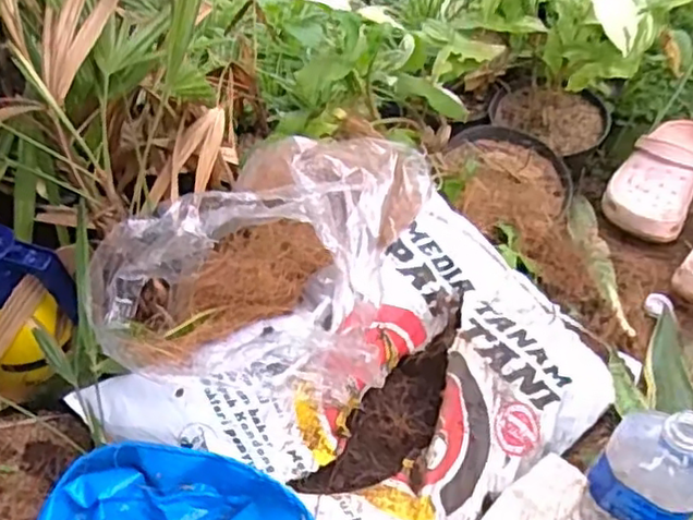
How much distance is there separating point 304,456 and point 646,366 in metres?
0.457

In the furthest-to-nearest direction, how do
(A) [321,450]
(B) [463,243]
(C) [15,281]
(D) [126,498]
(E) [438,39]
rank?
(E) [438,39] → (B) [463,243] → (C) [15,281] → (A) [321,450] → (D) [126,498]

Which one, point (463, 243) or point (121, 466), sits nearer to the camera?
point (121, 466)

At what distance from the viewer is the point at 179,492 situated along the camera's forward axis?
59.9 cm

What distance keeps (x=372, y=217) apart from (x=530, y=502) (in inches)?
11.95

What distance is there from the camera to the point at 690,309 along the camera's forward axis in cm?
93.7

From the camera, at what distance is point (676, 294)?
3.152ft

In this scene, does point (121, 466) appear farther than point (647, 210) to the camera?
No

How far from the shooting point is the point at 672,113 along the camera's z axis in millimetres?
1275

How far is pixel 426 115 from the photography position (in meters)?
1.035

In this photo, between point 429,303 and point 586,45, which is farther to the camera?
point 586,45

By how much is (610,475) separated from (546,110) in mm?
701

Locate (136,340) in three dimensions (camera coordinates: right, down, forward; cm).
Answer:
(-19.3, 7.4, 64.4)

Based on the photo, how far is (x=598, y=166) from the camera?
48.35 inches

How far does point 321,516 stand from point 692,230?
2.412 feet

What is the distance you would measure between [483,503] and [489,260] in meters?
0.289

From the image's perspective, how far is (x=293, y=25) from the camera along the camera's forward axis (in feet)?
3.958

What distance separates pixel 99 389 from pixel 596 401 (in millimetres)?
533

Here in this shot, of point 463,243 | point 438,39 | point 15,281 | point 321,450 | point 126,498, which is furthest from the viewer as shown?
point 438,39

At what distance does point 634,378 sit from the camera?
86.1 cm

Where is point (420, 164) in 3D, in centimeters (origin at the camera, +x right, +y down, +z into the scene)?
(8.4, -11.1, 84.8)

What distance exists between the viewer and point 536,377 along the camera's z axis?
0.782 metres

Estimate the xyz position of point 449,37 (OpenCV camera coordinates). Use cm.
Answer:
(13.8, -30.4, 100.3)
